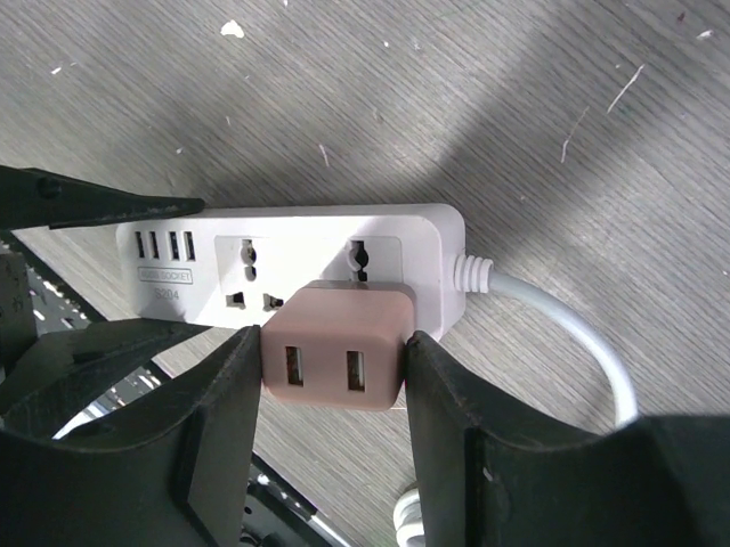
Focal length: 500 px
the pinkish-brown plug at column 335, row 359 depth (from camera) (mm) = 132
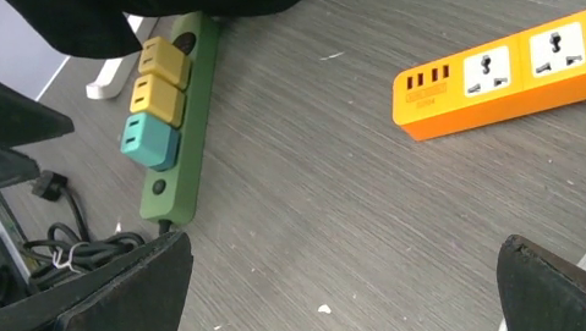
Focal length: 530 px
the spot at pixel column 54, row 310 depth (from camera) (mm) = 94
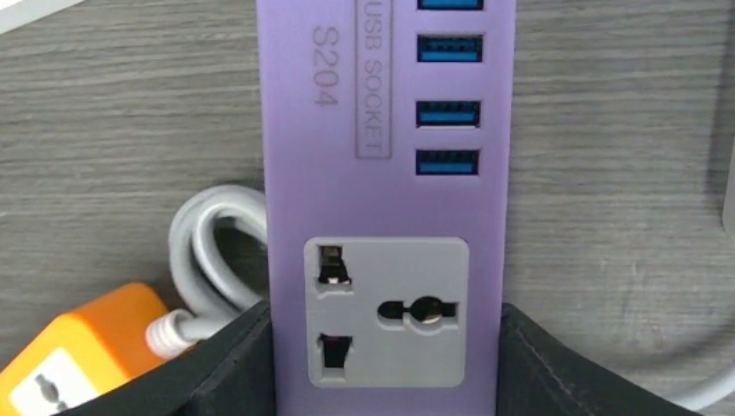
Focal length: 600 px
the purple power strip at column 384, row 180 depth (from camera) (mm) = 114
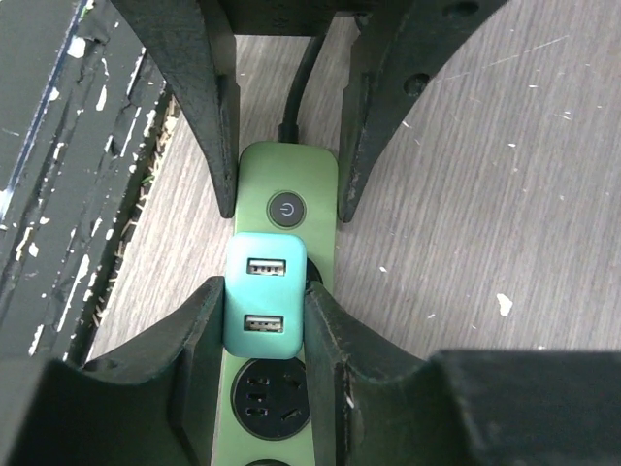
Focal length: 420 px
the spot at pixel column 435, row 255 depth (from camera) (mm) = 219
